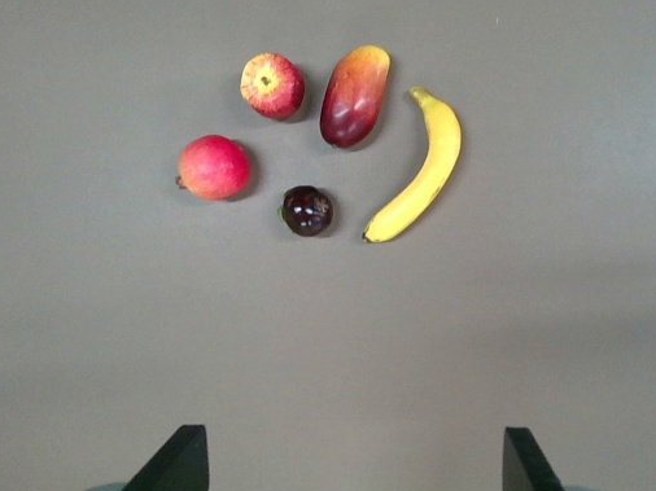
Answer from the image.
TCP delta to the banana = Right: 1.3 in, up: 3.6 in, forward: 17.0 in
